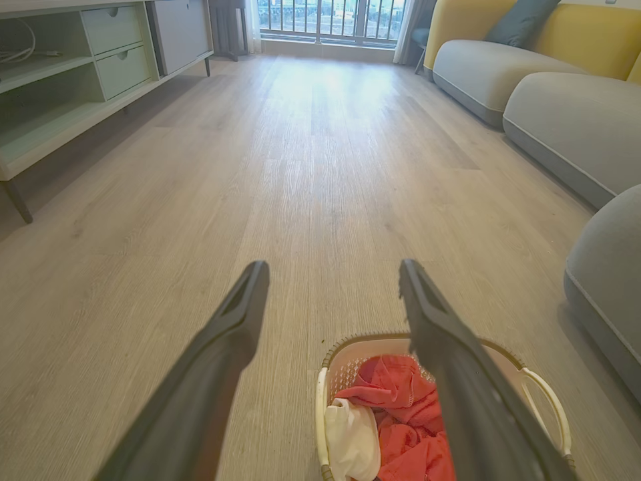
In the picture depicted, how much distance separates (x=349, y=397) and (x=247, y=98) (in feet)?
6.56

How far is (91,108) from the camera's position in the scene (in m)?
1.17

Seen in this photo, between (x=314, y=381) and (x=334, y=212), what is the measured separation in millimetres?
568

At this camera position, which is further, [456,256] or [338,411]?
[456,256]

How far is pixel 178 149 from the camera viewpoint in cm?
138.9

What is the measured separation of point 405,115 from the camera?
194.2 cm

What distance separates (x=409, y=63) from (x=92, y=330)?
370.2 centimetres

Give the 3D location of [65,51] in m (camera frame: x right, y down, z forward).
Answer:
(-0.852, -0.632, 1.086)

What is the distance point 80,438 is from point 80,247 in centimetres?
52.7

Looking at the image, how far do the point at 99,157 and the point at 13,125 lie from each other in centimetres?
30.1

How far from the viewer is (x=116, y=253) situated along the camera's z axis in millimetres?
871

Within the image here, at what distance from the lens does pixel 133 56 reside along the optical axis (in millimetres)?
1371

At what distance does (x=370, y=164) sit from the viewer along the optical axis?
1363 millimetres

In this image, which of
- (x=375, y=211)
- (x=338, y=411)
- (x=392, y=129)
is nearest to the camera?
(x=338, y=411)

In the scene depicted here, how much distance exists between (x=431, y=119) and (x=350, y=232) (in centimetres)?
130.4

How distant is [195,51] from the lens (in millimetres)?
2040

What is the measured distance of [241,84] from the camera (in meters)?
2.31

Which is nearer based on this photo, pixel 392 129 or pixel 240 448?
pixel 240 448

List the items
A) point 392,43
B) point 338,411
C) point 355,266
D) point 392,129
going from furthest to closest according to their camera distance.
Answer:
1. point 392,43
2. point 392,129
3. point 355,266
4. point 338,411

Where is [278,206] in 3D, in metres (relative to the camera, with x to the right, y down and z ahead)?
(-0.138, -0.113, 1.069)

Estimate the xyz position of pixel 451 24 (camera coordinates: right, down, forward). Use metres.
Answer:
(1.063, -1.765, 2.501)

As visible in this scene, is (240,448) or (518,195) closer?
(240,448)

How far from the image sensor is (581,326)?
0.70 metres
